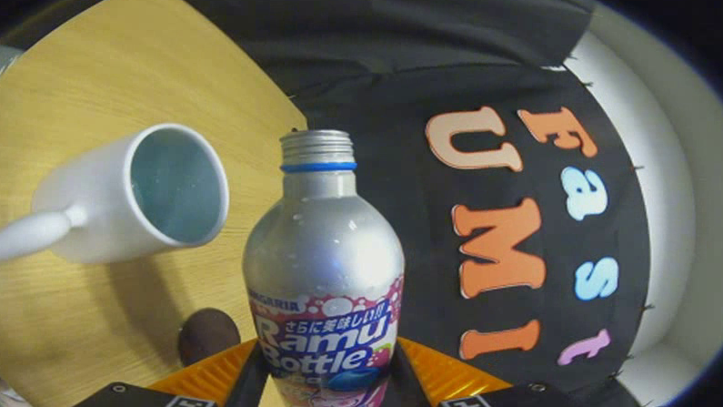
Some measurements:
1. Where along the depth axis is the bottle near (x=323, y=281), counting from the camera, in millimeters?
About 89 mm
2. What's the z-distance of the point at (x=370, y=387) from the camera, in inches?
About 4.2 in
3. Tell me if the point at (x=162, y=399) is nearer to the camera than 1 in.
No
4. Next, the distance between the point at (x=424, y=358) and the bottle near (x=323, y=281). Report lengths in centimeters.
About 6.7 cm
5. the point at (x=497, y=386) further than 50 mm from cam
Yes
